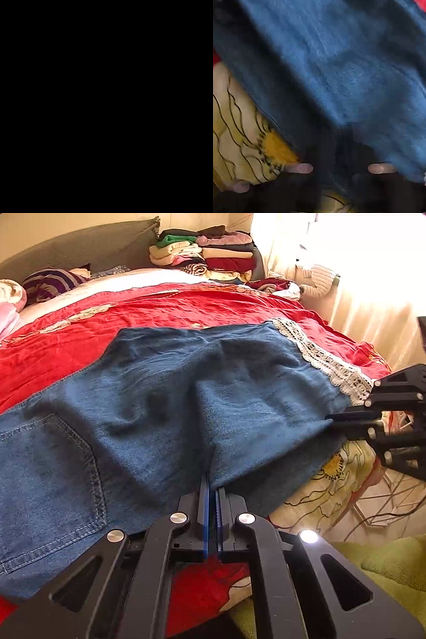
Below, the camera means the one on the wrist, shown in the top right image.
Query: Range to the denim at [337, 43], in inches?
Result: 6.2 in
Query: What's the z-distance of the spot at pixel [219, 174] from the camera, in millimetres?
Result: 137 mm
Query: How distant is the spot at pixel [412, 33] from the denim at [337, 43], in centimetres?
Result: 7.0 cm
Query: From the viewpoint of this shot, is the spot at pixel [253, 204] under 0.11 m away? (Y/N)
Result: Y
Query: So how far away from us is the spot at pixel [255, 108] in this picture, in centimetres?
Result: 13.9 cm
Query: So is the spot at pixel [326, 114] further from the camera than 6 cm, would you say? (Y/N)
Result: Y
